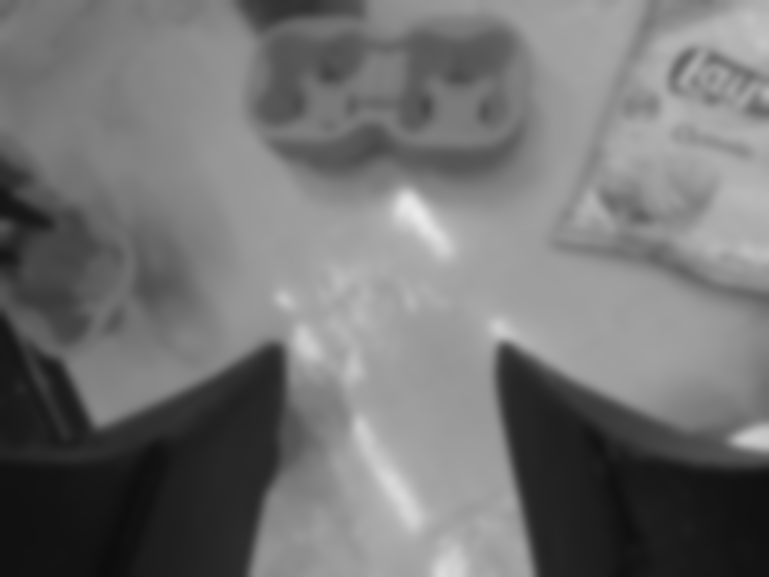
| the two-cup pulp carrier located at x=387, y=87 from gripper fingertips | 26 centimetres |
